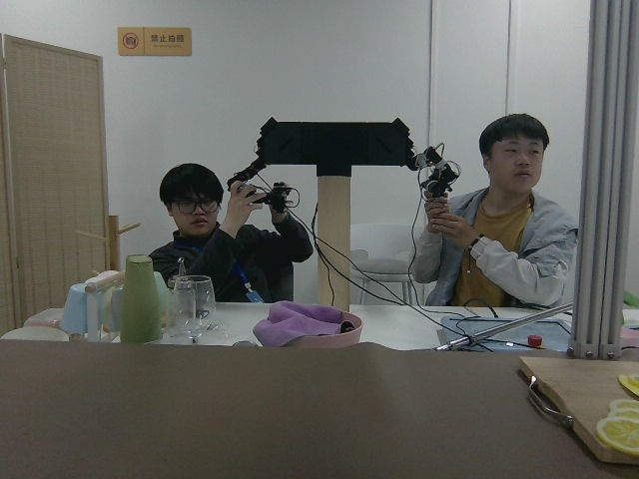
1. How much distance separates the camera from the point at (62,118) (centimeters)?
197.0
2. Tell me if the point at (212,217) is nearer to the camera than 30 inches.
no
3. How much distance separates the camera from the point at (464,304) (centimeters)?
141.5
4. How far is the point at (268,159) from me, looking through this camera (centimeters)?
131.6
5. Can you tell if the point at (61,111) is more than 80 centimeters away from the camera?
yes
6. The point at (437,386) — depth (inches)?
24.0
